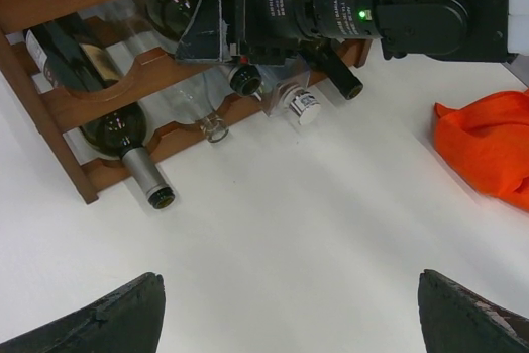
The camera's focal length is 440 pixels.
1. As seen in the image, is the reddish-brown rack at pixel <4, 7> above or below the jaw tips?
above
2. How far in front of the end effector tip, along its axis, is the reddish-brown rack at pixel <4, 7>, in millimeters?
228
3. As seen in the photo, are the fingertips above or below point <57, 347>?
above
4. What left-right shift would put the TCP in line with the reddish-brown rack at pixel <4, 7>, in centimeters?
19.8 left
